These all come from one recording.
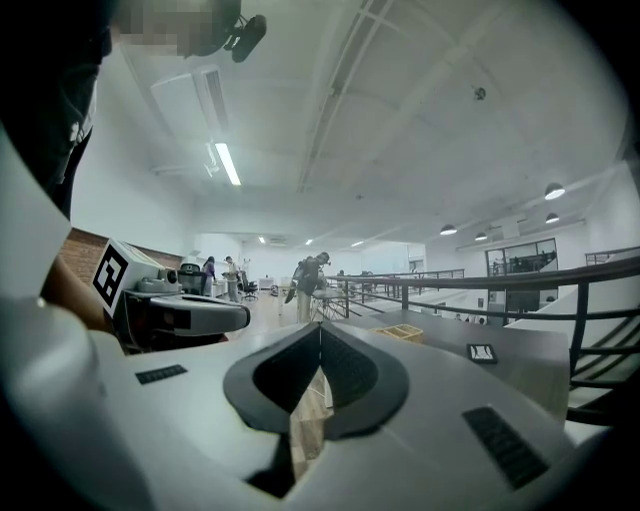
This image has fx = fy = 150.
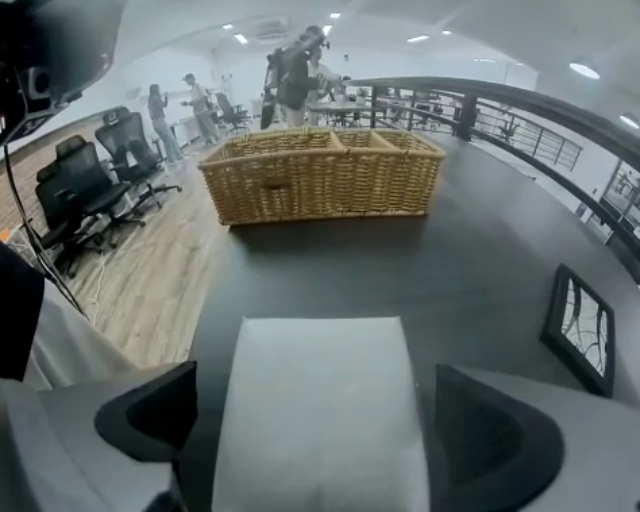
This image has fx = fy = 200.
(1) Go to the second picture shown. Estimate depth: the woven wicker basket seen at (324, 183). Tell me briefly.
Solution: 0.8 ft, roughly.
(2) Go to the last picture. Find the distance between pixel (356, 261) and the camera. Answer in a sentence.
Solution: I'd say 0.7 ft.
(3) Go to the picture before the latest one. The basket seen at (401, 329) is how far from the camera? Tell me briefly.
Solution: Looks like 2.1 ft.
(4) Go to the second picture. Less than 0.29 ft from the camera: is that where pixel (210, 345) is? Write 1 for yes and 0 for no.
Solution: 0
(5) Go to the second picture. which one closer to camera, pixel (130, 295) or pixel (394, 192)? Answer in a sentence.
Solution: That's pixel (394, 192).
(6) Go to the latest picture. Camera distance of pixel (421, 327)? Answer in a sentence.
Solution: The camera is 0.5 ft from pixel (421, 327).
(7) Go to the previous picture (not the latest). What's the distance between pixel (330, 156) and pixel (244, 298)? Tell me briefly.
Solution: About 19.0 ft apart.
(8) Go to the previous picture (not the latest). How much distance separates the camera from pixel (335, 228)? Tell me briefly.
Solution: 14.3 ft.
